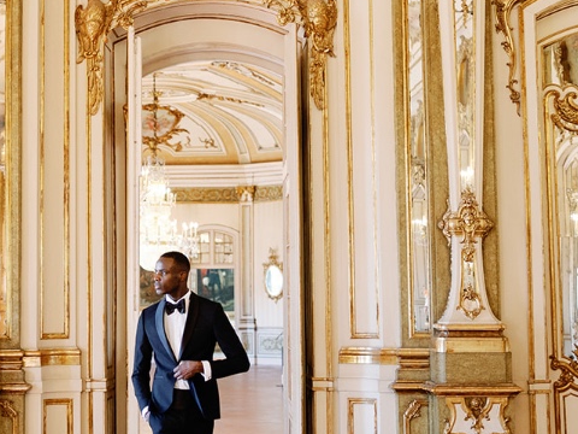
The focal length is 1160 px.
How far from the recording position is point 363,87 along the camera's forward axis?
773 cm

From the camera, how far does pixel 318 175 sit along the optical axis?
25.5ft

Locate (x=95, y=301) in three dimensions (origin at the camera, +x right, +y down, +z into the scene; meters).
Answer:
(-1.28, 0.56, 7.60)

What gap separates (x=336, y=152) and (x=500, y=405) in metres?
1.91

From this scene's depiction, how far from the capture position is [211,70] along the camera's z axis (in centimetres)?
1750

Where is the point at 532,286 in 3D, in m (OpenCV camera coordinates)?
(1.53, 0.44, 7.55)

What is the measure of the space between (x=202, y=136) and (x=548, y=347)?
15412 mm

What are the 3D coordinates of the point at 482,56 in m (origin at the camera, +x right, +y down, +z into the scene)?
(1.20, -1.00, 7.39)

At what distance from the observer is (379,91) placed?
25.2 feet

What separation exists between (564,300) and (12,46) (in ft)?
12.9

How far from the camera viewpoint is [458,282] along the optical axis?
7.29m

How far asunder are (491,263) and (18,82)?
3233mm

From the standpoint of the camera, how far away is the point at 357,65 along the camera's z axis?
25.4ft

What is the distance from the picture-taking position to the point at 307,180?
7876 millimetres

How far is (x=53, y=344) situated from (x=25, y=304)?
0.32 m

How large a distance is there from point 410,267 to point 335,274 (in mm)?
496

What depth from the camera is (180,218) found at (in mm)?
23012

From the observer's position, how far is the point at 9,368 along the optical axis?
7285 mm
